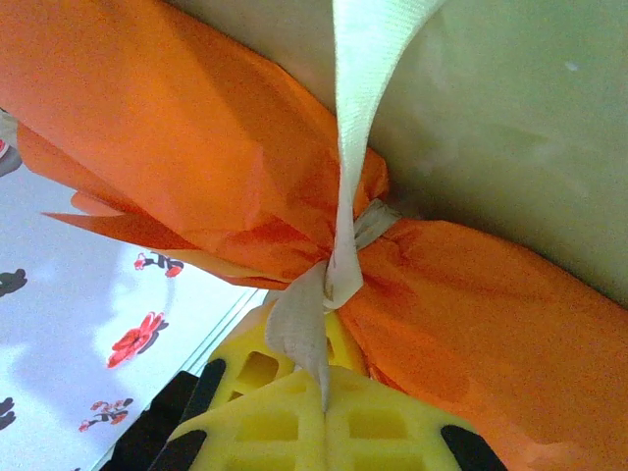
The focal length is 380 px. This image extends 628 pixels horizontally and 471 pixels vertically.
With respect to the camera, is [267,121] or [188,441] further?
[267,121]

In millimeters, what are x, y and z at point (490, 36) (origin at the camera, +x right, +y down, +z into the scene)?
(30, -34, 65)

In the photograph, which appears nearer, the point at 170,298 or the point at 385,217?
the point at 385,217

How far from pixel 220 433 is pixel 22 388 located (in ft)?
2.051

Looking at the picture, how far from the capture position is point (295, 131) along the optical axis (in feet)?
0.365

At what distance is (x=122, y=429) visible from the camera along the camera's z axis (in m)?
0.777

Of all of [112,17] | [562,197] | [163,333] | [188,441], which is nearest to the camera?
[188,441]

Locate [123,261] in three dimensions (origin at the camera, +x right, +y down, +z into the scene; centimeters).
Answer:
(-27.1, 3.6, 53.3)

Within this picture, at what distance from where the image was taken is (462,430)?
0.062 metres

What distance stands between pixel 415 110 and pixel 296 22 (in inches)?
1.46

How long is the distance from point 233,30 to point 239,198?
53 mm

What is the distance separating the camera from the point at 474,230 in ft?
0.346

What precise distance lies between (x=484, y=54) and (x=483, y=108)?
0.012 m

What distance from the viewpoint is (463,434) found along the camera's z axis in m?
0.061

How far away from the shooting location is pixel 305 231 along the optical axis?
11.2 centimetres

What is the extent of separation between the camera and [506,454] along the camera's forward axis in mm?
96

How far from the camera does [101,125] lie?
0.381ft
